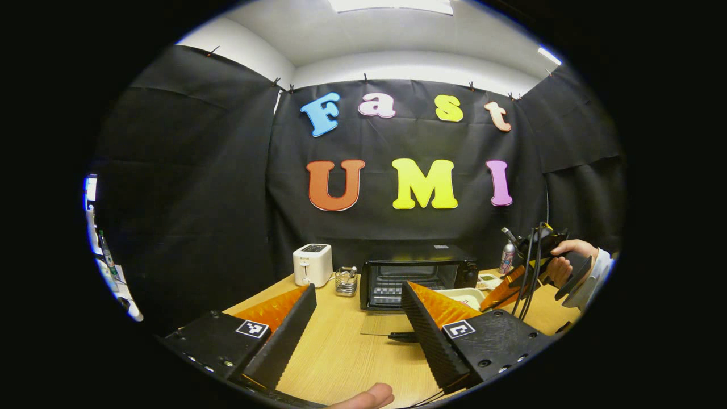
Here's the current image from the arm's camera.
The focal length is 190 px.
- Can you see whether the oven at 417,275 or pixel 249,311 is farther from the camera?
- The oven at 417,275.
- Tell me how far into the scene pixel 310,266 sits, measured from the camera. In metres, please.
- About 0.596 m.
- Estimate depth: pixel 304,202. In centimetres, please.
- About 90.9 cm.
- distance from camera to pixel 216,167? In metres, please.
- About 0.593 m.
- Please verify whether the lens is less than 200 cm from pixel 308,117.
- Yes.
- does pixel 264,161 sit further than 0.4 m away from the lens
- Yes.
